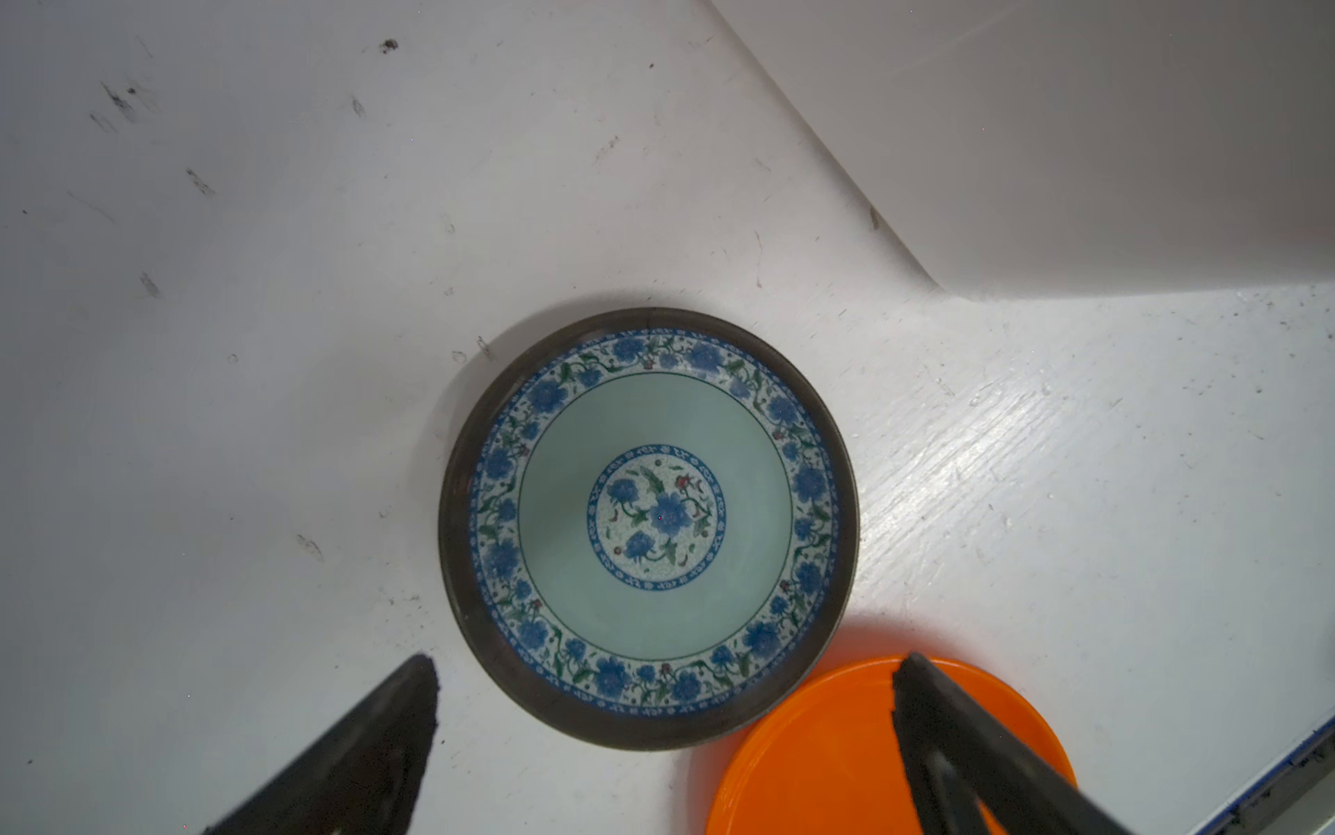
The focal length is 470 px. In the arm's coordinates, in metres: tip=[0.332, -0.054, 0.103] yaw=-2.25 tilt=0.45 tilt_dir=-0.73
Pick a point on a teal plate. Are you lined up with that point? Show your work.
Teal plate: at (651, 499)
Spot straight below the gripper: (653, 542)
Error right in the image ≈ -0.001 m
Error up in the image ≈ 0.016 m
Image right, in the arm's axes = (cos(yaw), sin(yaw)) = (cos(-2.25), sin(-2.25)) = (-0.628, -0.778)
Image up, in the arm's axes = (-sin(yaw), cos(yaw)) = (0.778, -0.628)
Move = error right * image right + error up * image up = -0.001 * (-0.628, -0.778) + 0.016 * (0.778, -0.628) = (0.013, -0.009) m
New position = tip + move = (0.332, -0.054) + (0.013, -0.009) = (0.345, -0.063) m
Distance to move = sqrt(0.013^2 + (-0.009)^2) = 0.016 m
Lined up (within 0.02 m)? 0.016 < 0.02, so yes
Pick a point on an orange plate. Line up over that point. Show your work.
Orange plate: at (813, 775)
Spot straight below the gripper: (653, 542)
Error right in the image ≈ 0.065 m
Error up in the image ≈ -0.092 m
Image right, in the arm's axes = (cos(yaw), sin(yaw)) = (cos(-2.25), sin(-2.25)) = (-0.628, -0.778)
Image up, in the arm's axes = (-sin(yaw), cos(yaw)) = (0.778, -0.628)
Move = error right * image right + error up * image up = 0.065 * (-0.628, -0.778) + (-0.092) * (0.778, -0.628) = (-0.112, 0.007) m
New position = tip + move = (0.332, -0.054) + (-0.112, 0.007) = (0.220, -0.047) m
Distance to move = sqrt((-0.112)^2 + 0.007^2) = 0.112 m
Lined up before the move (within 0.02 m)? 0.112 >= 0.02, so no
